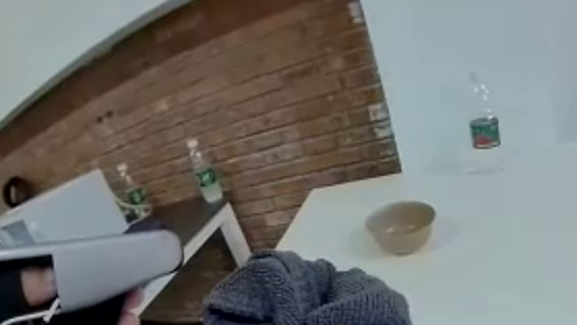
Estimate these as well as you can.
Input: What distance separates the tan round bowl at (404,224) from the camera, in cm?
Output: 50.3 cm
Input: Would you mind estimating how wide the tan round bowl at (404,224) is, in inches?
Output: 4.0 in
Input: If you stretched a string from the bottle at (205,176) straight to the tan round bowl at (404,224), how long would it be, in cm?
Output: 73.6 cm
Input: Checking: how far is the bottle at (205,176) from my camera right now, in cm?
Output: 100.4 cm
